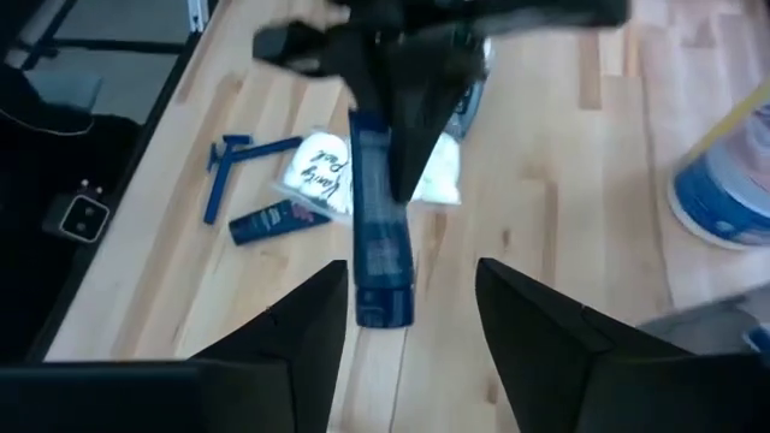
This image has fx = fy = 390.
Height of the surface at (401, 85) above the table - 24 centimeters
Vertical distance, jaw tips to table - 27 centimeters
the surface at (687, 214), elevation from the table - 2 centimeters
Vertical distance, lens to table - 38 centimeters
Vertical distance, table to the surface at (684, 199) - 3 centimeters
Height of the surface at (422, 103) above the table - 23 centimeters
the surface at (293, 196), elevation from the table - 2 centimeters
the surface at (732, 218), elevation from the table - 5 centimeters
